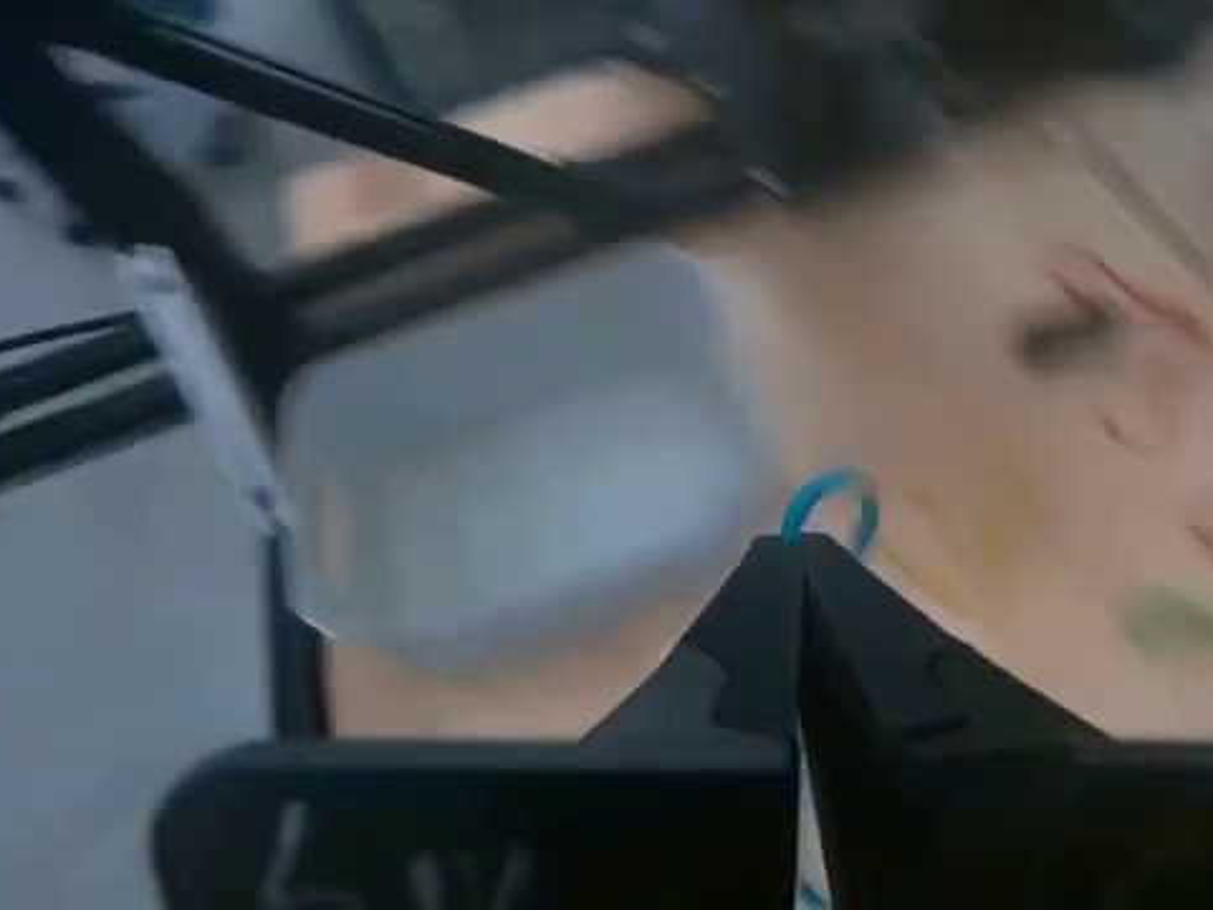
> Quick check: width of the pale grey-white shallow plastic bin? Answer in mm.
153 mm
> What is the maximum extent of the pale grey-white shallow plastic bin? Answer in mm.
216 mm
